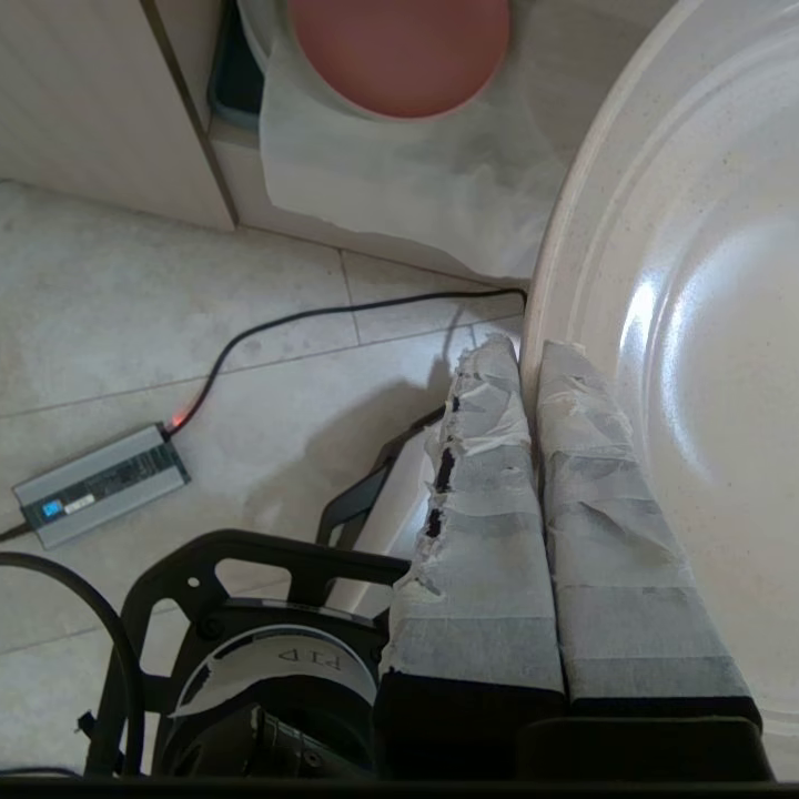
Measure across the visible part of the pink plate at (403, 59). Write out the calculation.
True size ≈ 17.8 cm
Edges: (307, 59), (504, 59)
Size in pixels = 504 − 307 = 197 px
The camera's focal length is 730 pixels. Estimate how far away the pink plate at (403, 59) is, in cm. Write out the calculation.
Distance from the camera = focal length × true size / size in pixels = 730 × 17.8 / 197 = 66.0 cm
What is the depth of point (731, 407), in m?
0.17
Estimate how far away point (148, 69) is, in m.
0.50
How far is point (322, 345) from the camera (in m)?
1.15
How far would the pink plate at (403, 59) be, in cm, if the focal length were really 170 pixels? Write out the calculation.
Distance from the camera = focal length × true size / size in pixels = 170 × 17.8 / 197 = 15.4 cm
